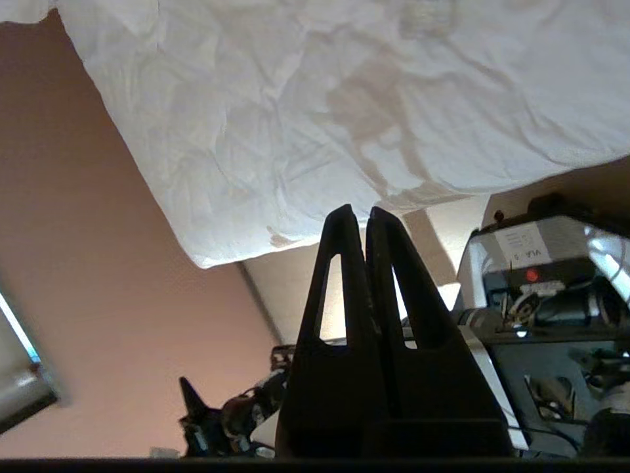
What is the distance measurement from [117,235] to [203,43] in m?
1.443

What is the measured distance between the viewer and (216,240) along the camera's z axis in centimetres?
124.3

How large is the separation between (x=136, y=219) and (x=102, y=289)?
0.374m

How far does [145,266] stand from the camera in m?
2.166

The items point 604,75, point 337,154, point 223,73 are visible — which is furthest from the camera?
point 223,73

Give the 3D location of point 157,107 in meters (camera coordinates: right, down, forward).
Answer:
(-0.431, -0.353, 1.188)

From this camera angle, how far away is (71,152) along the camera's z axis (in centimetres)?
205.6

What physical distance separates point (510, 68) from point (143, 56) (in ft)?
3.176

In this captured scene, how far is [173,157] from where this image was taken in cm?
123.3

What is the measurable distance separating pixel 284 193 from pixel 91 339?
60.96 inches

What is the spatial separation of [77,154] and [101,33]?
3.227 feet

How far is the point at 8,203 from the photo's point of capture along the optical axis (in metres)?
1.892

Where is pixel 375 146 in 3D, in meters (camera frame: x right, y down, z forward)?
(0.098, -0.146, 0.692)

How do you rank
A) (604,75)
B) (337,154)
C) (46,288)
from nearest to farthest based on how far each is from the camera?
(604,75) < (337,154) < (46,288)

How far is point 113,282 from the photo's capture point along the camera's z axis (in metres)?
2.077

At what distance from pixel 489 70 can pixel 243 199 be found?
672 millimetres

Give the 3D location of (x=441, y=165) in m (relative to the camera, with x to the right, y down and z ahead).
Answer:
(0.186, -0.103, 0.620)

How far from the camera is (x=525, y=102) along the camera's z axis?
50.6cm

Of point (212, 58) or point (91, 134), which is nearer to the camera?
point (212, 58)

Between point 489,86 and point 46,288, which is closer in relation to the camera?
point 489,86

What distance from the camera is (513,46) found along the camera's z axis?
49.0 cm

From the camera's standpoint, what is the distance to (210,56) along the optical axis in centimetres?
93.2

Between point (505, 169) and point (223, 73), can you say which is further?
point (223, 73)
